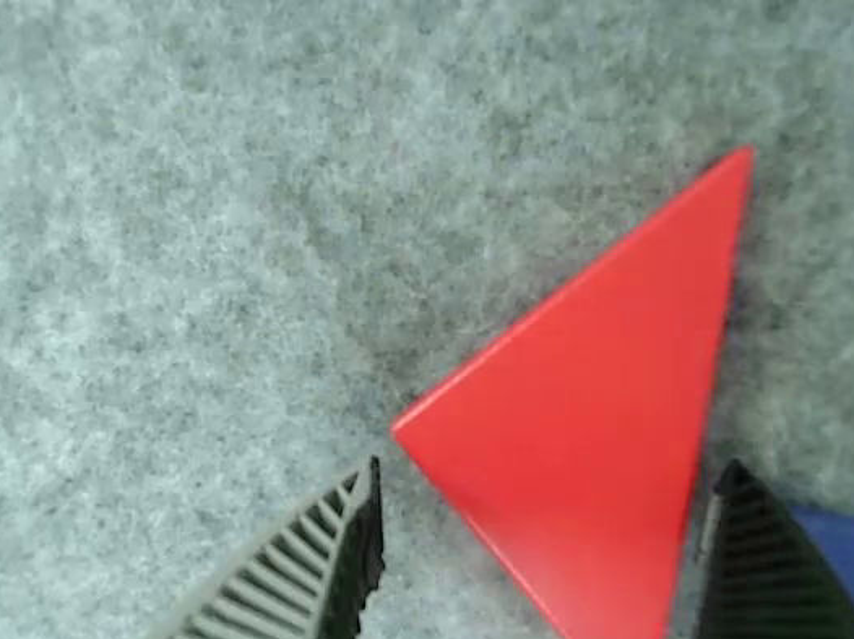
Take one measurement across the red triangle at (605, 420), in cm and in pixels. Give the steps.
Real size ~ 4.1 cm
Opposite edges: (435, 389), (700, 438)
Size in the image = sqrt((700 - 435)**2 + (438 - 389)**2) = 269 px
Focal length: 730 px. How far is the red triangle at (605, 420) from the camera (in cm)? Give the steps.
Distance = focal length * real size / size in the image = 730 * 4.1 / 269 = 11.1 cm
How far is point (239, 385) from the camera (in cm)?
12.5
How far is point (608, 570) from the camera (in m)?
0.118
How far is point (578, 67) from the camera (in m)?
0.111
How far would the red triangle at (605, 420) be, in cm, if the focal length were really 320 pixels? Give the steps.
Distance = focal length * real size / size in the image = 320 * 4.1 / 269 = 4.9 cm
